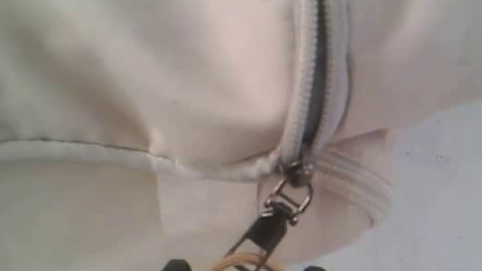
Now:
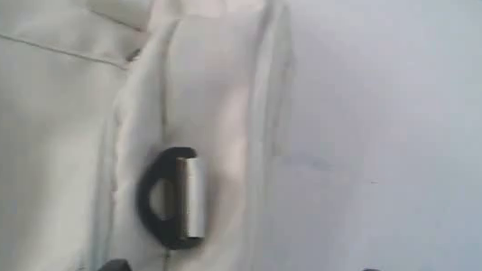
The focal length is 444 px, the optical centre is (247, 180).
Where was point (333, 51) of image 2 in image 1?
out of view
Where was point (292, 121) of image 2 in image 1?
out of view
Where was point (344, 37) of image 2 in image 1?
out of view
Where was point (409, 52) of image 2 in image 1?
out of view
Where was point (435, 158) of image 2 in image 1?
out of view
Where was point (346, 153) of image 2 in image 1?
out of view
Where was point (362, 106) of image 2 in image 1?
out of view
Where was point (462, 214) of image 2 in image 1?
out of view
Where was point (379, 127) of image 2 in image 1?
out of view
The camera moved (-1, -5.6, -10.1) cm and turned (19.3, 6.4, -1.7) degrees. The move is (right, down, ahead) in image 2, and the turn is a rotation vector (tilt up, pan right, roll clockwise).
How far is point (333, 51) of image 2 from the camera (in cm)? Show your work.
Same point in image 1: out of view, so can't triangulate
Depth ≈ 42.3 cm
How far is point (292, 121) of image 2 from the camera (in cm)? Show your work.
Same point in image 1: out of view, so can't triangulate
Depth ≈ 39.9 cm
